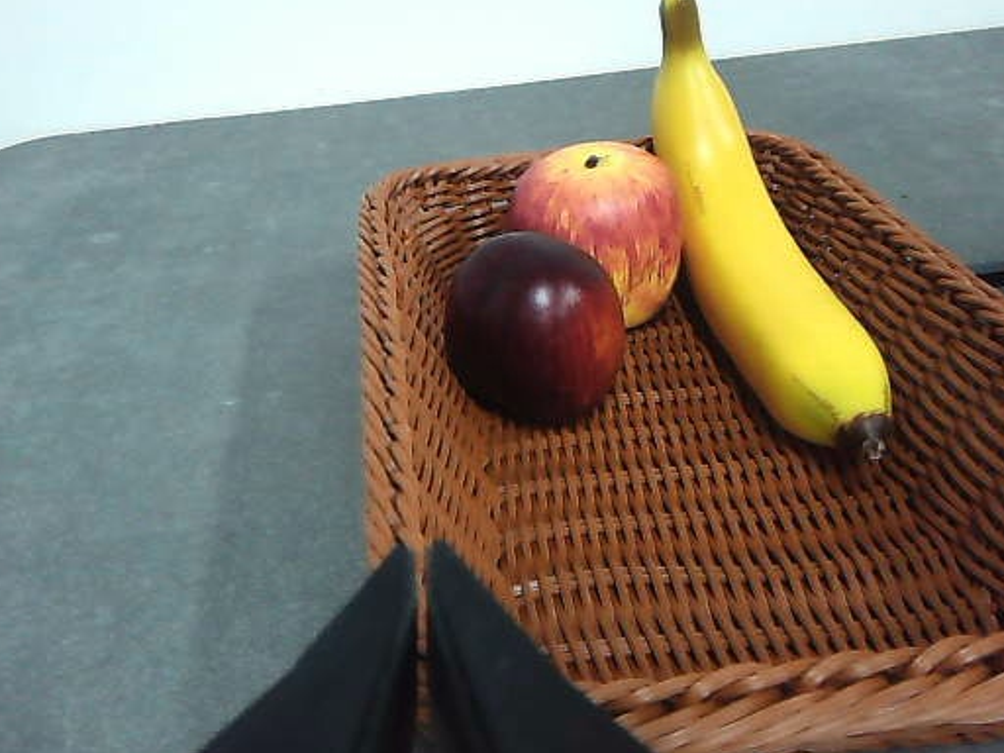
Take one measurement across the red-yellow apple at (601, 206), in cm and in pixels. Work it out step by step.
Physical size ≈ 6.9 cm
Edges: (542, 156), (677, 270)
Size in pixels = sqrt((677 - 542)^2 + (270 - 156)^2) = 177 px
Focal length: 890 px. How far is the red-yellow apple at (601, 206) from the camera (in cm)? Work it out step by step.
Distance = focal length * physical size / size in pixels = 890 * 6.9 / 177 = 34.7 cm
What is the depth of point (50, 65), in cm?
66.1
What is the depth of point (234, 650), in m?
0.258
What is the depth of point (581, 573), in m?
0.263
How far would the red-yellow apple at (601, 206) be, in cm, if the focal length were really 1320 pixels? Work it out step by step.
Distance = focal length * physical size / size in pixels = 1320 * 6.9 / 177 = 51.5 cm
